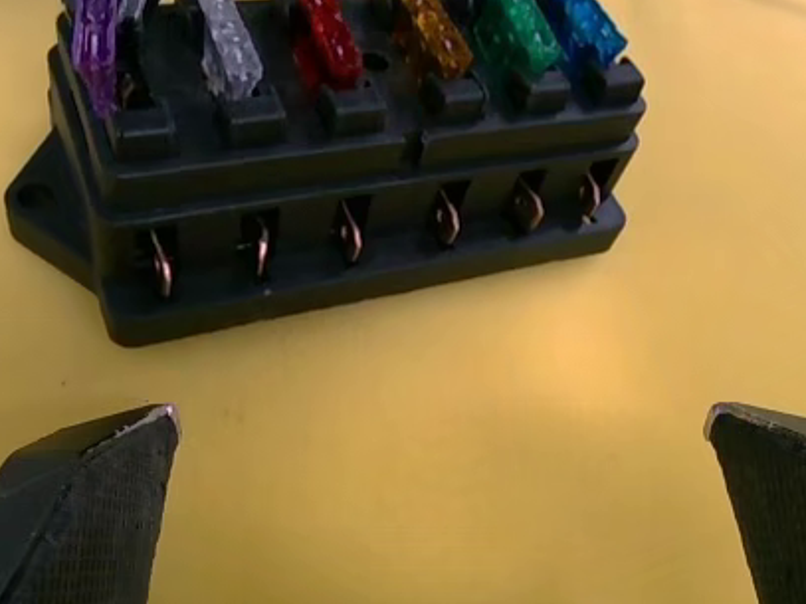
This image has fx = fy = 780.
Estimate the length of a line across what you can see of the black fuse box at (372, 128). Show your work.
True size ≈ 10.6 cm
Opposite edges: (6, 198), (640, 77)
Size in the image = sqrt((640 - 6)^2 + (198 - 77)^2) = 645 px
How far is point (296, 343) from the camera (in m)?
0.130
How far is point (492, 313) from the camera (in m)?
0.143
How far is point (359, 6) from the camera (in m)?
0.134
